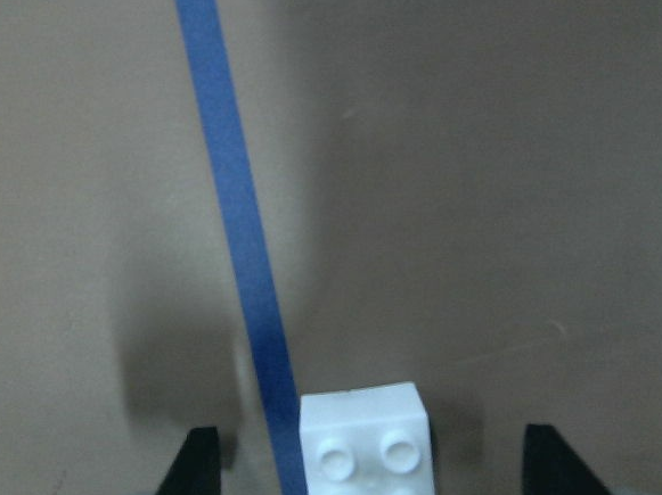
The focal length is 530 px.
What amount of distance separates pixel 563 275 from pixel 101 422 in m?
0.138

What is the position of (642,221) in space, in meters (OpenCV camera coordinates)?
(0.085, -0.007, 0.143)

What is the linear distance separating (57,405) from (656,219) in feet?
0.579

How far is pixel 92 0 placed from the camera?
132mm

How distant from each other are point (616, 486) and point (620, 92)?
0.377 ft

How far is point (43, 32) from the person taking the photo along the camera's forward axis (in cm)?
13.3

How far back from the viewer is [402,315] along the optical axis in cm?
14.8

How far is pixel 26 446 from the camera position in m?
0.155

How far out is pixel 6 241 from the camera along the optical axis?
0.472ft

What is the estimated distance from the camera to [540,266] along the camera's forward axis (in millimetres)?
145

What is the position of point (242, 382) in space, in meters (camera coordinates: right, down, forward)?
(-0.025, 0.039, 0.152)

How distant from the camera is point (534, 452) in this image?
0.139 metres

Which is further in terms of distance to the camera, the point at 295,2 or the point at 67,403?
the point at 67,403

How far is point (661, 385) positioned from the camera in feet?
0.498

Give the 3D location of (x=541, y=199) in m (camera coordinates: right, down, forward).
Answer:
(0.057, -0.013, 0.142)

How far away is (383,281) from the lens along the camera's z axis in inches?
5.74

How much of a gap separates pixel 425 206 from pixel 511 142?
0.091 ft

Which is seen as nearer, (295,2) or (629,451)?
(295,2)

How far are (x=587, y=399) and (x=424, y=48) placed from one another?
110 millimetres
